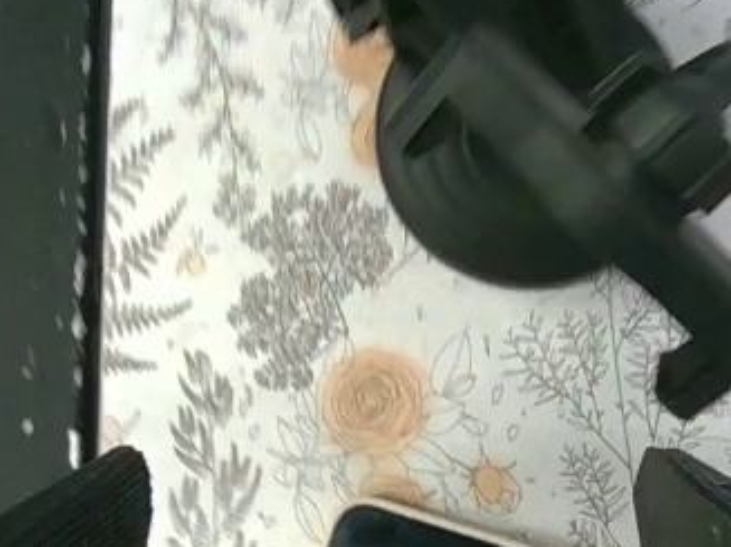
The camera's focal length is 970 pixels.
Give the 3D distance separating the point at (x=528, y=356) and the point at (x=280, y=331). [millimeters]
About 96 mm
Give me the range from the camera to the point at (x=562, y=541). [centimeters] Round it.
About 34 cm
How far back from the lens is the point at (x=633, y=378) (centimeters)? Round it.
About 35 cm
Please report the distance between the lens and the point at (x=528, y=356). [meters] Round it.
About 0.36 m
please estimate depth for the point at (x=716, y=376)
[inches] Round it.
About 7 in
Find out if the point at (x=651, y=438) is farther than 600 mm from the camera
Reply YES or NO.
NO
